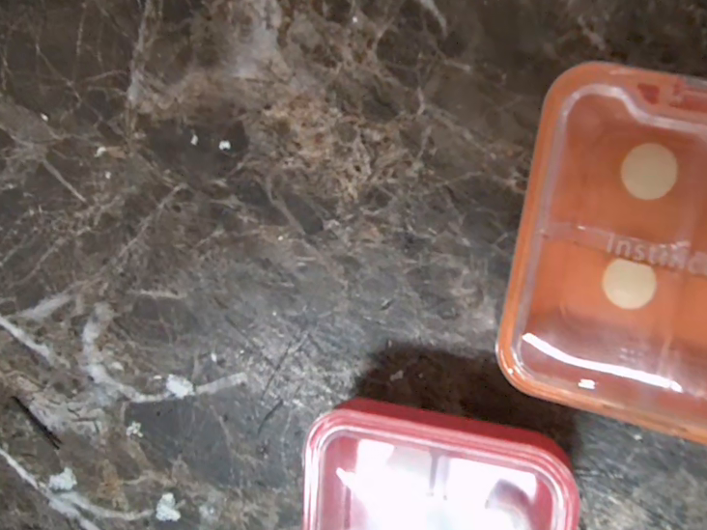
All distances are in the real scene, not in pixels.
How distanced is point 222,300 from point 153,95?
56 mm

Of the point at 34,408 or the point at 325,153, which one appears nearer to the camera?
the point at 325,153

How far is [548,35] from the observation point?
14.4 cm

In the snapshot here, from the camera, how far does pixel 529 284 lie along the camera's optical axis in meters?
0.140

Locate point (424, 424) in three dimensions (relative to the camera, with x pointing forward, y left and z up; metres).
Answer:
(0.158, -0.018, -0.036)

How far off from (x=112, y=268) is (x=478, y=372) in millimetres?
111

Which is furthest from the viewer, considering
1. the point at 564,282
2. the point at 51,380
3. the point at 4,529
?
the point at 4,529

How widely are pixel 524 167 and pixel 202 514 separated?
0.458ft

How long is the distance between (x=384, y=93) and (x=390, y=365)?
0.219ft

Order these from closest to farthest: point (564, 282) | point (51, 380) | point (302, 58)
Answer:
1. point (564, 282)
2. point (302, 58)
3. point (51, 380)

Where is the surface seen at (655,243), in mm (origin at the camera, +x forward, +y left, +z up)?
(131, -64, 4)

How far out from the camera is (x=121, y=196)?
0.193 m

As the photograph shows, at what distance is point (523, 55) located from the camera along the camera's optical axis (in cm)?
14.7

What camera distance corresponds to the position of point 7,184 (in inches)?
8.10

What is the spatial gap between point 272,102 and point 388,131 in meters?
0.032

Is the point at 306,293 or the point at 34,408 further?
the point at 34,408

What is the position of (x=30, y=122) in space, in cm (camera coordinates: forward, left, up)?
(19.8, 9.4, 4.0)

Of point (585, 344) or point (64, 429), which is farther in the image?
point (64, 429)

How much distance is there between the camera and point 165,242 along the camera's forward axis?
0.191 metres

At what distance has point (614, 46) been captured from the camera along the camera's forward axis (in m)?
0.140

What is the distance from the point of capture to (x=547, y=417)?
0.539ft

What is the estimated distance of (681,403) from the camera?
0.137 meters
